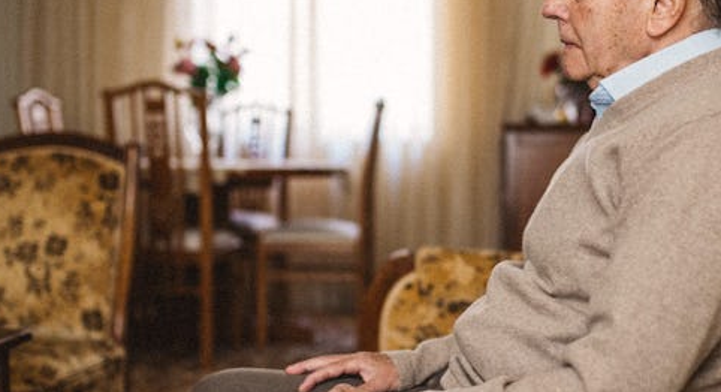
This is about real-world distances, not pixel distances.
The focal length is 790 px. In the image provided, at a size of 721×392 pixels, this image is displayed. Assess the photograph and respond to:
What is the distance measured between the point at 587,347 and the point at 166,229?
8.49 feet

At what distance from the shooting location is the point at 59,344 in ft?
6.21

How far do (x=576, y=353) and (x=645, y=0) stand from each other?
0.46 metres

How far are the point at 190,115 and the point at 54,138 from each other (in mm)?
2403

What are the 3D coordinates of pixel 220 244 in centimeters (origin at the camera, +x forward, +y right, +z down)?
(329, -57, 20)

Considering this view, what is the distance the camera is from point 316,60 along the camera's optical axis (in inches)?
173

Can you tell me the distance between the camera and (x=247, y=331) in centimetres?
363

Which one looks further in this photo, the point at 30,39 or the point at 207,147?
the point at 30,39

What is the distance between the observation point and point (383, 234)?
4.42 m

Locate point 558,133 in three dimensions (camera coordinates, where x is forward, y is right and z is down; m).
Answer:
(3.07, 0.79, -0.25)

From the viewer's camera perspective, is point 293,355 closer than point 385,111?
Yes

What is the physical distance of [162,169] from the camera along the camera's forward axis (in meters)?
3.07

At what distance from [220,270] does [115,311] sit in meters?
1.96

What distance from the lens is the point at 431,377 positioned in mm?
1186

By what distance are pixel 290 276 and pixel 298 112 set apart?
1.26 meters

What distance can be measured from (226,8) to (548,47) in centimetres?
181

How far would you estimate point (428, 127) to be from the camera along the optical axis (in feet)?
14.3

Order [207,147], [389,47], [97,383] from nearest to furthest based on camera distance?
1. [97,383]
2. [207,147]
3. [389,47]

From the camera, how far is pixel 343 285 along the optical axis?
446 centimetres

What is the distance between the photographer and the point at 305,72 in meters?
4.41

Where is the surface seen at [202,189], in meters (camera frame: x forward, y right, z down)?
(3.05, -0.60, -0.03)

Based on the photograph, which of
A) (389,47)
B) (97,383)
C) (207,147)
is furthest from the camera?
(389,47)

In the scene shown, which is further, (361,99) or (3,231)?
(361,99)
